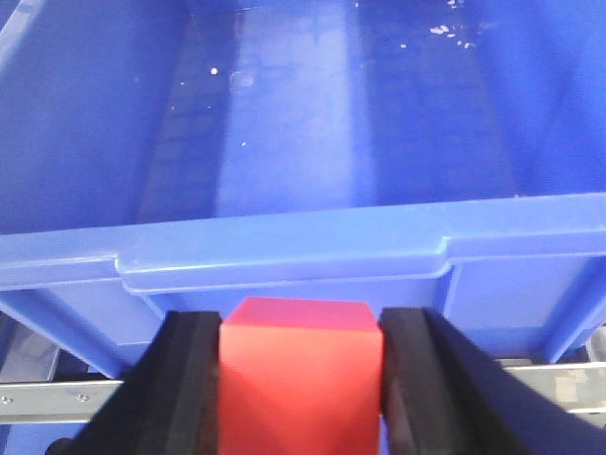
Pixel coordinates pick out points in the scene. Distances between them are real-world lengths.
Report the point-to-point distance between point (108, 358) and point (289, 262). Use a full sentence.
The vector from point (108, 358) to point (289, 262) has a length of 18.6 centimeters.
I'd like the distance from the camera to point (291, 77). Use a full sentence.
The estimated depth of point (291, 77) from the camera is 49.8 centimeters.
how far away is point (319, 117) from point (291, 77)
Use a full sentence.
From point (291, 77) to point (319, 117) it is 6.9 centimeters.
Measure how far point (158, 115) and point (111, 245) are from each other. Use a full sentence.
The actual distance between point (158, 115) and point (111, 245) is close to 31.2 centimeters.
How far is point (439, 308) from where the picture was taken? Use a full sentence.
The camera sees point (439, 308) at a depth of 23.6 centimeters.
